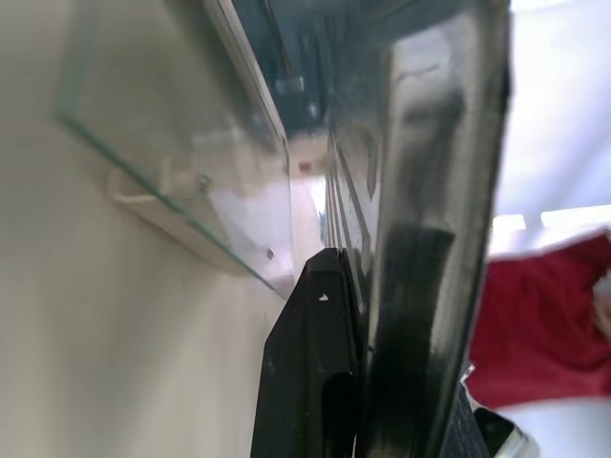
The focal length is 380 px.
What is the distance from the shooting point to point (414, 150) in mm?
50

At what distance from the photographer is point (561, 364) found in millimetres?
908

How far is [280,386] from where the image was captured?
5.9cm

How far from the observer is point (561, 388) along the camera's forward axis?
90.2 cm

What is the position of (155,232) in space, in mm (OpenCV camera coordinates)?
(-68, 1, 171)

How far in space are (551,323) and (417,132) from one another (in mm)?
1105

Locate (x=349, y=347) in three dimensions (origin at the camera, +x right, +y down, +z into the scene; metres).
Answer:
(0.007, 0.019, 0.061)

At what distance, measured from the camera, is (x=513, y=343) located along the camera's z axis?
3.061 feet

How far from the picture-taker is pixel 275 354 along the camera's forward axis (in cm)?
6.2

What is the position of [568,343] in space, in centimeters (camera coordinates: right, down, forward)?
(65.1, 28.1, 91.8)

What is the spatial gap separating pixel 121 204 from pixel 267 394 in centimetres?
11.8

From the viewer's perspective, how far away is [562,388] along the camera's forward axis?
0.902m

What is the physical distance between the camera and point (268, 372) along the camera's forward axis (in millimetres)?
61

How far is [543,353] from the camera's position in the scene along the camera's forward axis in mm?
920
